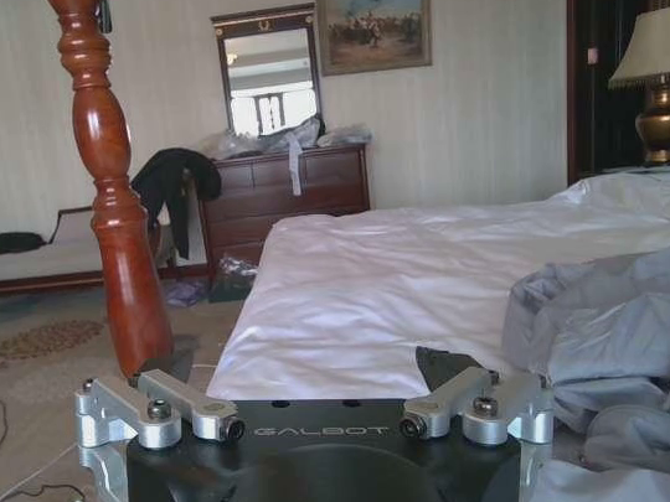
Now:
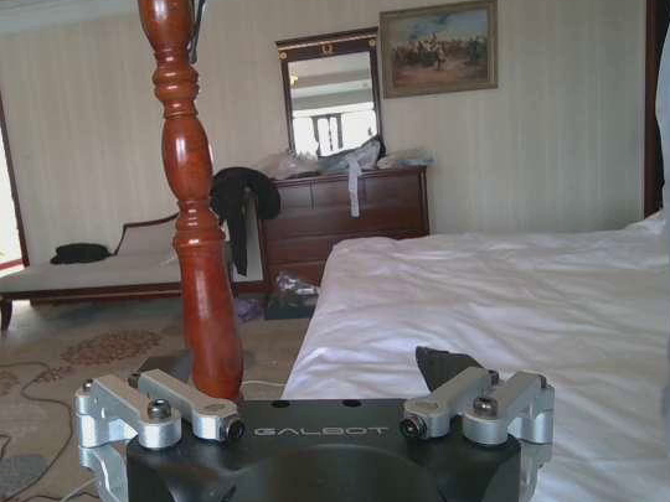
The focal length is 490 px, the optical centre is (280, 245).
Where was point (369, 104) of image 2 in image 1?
[308, 83]
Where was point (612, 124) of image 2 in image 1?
[538, 101]
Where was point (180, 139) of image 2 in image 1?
[92, 113]
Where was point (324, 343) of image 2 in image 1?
[256, 323]
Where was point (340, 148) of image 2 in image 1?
[281, 127]
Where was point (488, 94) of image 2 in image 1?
[423, 72]
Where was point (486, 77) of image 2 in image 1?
[421, 54]
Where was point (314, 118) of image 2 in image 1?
[255, 98]
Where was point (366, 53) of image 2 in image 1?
[303, 31]
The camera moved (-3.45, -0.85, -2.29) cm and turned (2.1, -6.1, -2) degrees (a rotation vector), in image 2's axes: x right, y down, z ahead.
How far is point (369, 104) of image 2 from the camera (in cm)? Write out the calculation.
In image 1: (308, 83)
Lens distortion: small
Without the rotation = (308, 83) rotated by (-2.1, 6.1, 2) degrees = (366, 103)
Disparity in x = 366 - 369 = -3 px, too small to triangulate
Depth ~ 362.2 cm
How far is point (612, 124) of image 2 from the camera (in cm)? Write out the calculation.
In image 1: (538, 101)
Lens distortion: small
Without the rotation = (538, 101) rotated by (-2.1, 6.1, 2) degrees = (611, 122)
Disparity in y = 122 - 124 = -2 px, too small to triangulate
Depth ~ 344.3 cm
